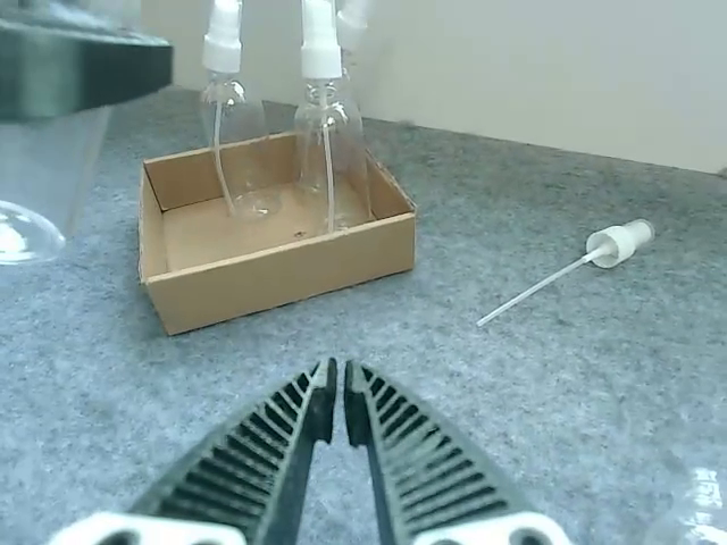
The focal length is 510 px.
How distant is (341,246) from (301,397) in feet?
0.60

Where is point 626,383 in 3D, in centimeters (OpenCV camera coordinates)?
(12.0, 5.3, 24.8)

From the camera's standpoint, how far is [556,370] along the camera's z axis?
0.840 feet

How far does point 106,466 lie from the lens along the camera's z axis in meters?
0.23

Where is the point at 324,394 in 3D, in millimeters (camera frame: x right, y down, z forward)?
(-12, 28, 118)

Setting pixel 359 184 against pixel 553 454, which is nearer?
pixel 553 454

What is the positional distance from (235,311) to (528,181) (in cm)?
24.4

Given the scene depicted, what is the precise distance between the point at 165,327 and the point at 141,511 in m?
0.22

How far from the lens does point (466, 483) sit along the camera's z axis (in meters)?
0.09

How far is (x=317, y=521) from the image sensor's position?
0.20 metres

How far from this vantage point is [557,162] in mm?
418

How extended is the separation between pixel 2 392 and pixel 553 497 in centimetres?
27.3

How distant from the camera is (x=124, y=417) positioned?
0.25 metres

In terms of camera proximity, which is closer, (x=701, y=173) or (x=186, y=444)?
(x=186, y=444)

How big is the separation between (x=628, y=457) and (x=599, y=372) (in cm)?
4.5

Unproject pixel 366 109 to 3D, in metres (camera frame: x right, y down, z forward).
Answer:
(-0.010, -0.165, 0.514)

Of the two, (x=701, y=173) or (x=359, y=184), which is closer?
(x=359, y=184)

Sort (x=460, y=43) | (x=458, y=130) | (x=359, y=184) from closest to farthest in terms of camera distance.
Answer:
1. (x=359, y=184)
2. (x=460, y=43)
3. (x=458, y=130)

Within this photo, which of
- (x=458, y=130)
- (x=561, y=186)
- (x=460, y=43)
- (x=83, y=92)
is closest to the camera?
(x=83, y=92)

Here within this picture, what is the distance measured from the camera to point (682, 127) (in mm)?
388

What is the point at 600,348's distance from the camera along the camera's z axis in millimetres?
266

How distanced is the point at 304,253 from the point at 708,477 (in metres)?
0.21

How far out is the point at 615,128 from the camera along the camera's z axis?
1.351 feet
